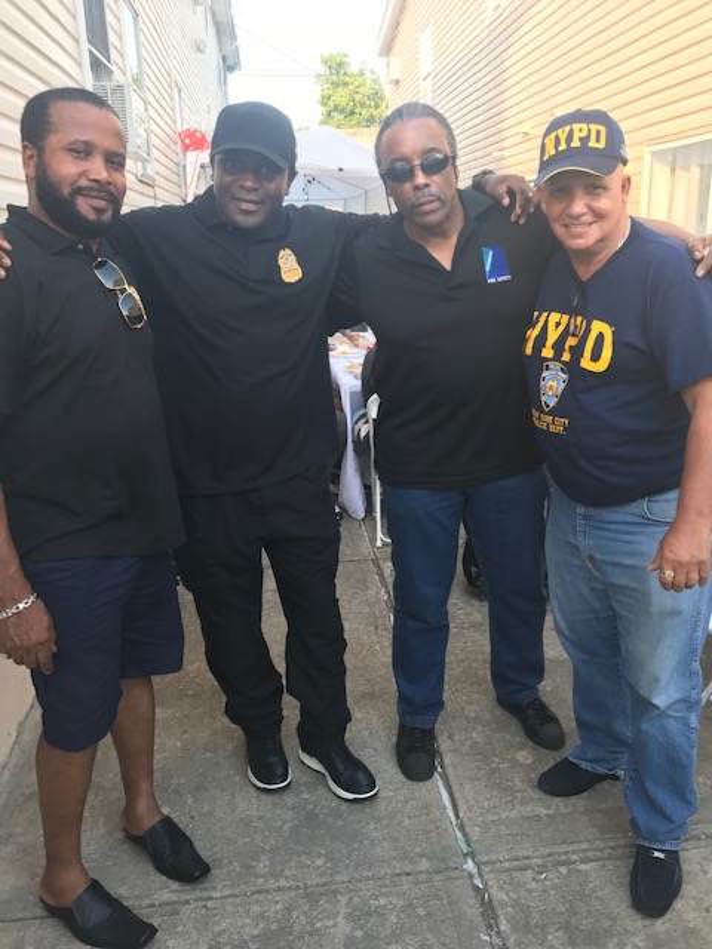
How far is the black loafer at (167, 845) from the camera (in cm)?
194.9
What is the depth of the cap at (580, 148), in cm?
143.0
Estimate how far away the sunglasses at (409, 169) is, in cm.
158.5
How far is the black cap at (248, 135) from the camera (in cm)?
160.0
